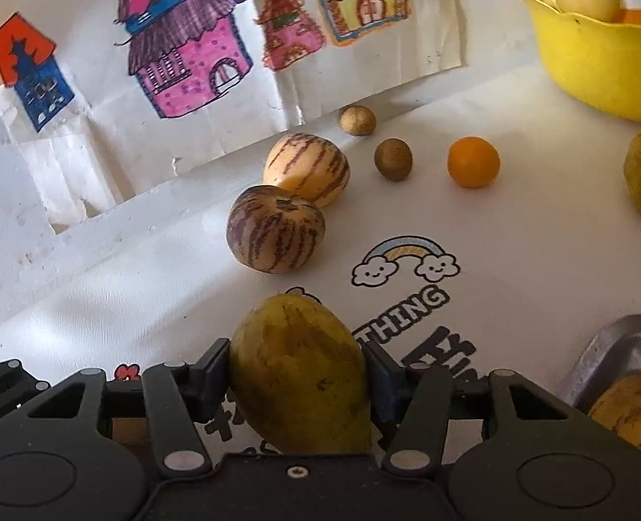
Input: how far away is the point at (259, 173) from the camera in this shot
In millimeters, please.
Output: about 281 millimeters
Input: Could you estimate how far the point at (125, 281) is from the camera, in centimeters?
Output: about 24.2 centimeters
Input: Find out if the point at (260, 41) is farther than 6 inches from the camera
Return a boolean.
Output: true
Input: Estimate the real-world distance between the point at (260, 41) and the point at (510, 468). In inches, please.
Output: about 10.0 inches
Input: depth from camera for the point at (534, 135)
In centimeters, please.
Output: about 25.2 centimeters
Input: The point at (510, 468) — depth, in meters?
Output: about 0.051 meters
